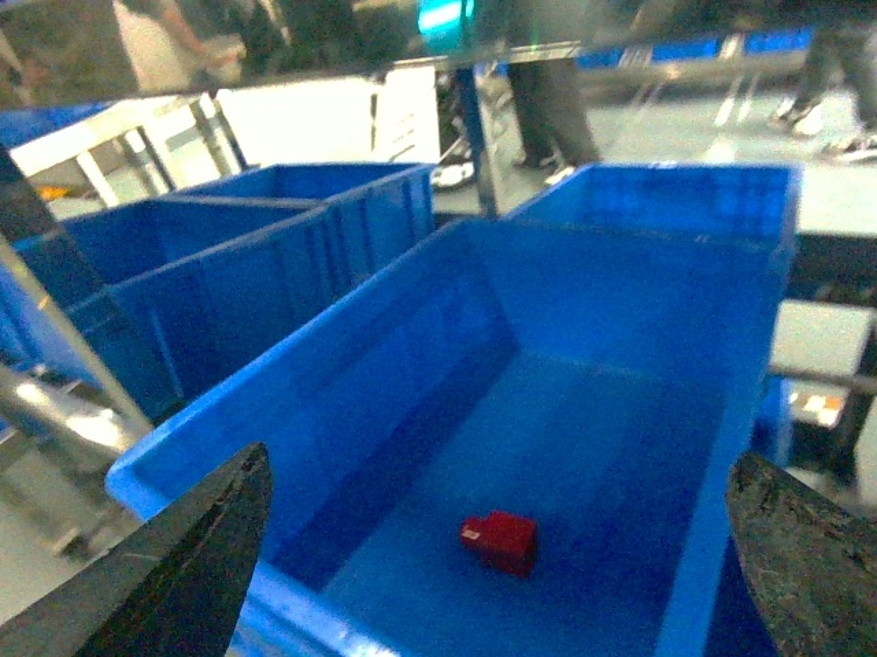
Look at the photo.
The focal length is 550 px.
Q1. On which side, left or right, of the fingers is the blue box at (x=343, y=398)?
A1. left

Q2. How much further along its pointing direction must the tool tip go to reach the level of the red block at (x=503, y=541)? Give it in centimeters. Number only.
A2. 20.6

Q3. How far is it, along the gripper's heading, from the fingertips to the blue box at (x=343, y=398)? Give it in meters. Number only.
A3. 0.316

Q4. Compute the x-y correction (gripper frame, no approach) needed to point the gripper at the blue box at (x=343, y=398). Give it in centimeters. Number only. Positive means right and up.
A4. (-10.6, -21.7)

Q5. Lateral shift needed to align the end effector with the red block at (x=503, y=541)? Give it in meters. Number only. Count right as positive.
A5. 0.030

